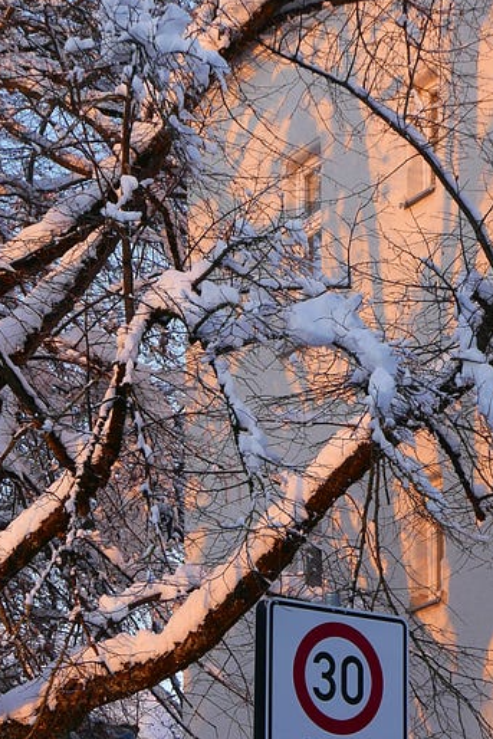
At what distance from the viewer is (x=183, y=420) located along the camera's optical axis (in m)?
23.2

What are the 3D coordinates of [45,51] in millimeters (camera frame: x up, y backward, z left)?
(2080, -26965, 1314)

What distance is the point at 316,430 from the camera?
118 ft

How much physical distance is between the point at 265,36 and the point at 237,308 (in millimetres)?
4973

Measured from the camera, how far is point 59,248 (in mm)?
23820

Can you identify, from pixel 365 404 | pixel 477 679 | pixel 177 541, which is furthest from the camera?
pixel 477 679

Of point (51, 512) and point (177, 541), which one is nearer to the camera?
point (51, 512)

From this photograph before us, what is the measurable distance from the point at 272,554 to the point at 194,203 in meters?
5.70

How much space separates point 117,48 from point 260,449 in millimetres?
2392

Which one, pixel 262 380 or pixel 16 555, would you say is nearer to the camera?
pixel 16 555

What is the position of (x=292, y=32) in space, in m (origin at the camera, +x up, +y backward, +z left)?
(2.02, -24.72, -0.28)

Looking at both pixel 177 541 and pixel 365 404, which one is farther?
pixel 177 541

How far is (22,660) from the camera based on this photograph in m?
21.7

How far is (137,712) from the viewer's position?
2714 centimetres

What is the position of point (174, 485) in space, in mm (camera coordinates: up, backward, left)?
(-704, -25025, 437)

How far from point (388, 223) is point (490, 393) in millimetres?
18810

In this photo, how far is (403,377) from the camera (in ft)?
63.6

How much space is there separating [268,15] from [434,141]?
46.2 inches

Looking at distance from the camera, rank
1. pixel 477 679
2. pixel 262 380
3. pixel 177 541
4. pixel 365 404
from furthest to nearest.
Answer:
pixel 262 380
pixel 477 679
pixel 177 541
pixel 365 404

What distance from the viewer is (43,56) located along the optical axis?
90.5ft

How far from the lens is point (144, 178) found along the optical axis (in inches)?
879

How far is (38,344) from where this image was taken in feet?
76.8

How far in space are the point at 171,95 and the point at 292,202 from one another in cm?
1781
